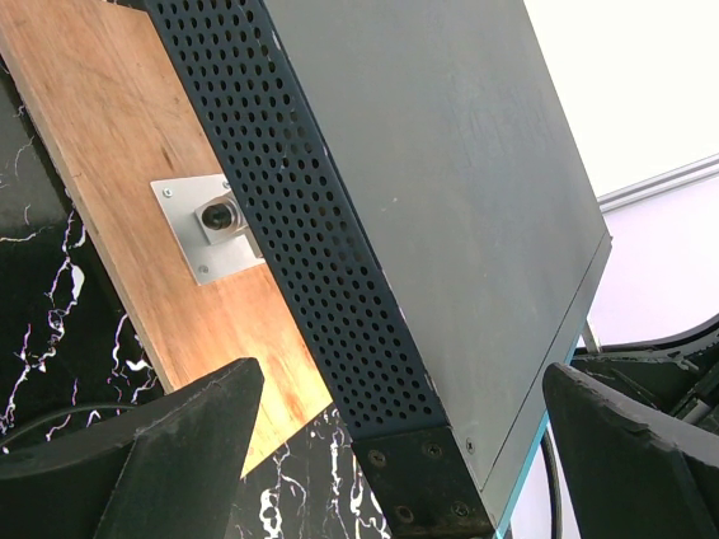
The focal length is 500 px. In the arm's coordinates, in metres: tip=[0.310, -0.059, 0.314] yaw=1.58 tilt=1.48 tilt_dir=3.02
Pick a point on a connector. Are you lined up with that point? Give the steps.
Connector: pixel (216, 223)
Where the gripper would land, going straight down: (401, 373)
Offset right in the picture ~ 0.067 m (measured parallel to the ground, though from here the point appears left of the landing spot)
Offset up in the picture ~ 0.231 m
Picture right, in the arm's axes = (cos(yaw), sin(yaw)) = (cos(1.58), sin(1.58)) = (-0.009, 1.000)
Picture up, in the arm's axes = (-sin(yaw), cos(yaw)) = (-1.000, -0.009)
Move = offset right * picture right + offset up * picture up = 0.067 * (-0.009, 1.000) + 0.231 * (-1.000, -0.009) = (-0.232, 0.065) m
Goal = tip + move = (0.310, -0.059) + (-0.232, 0.065) = (0.078, 0.006) m
Length of the move = sqrt((-0.232)**2 + 0.065**2) = 0.241 m
Lined up (within 0.02 m)? 0.241 >= 0.02, so no
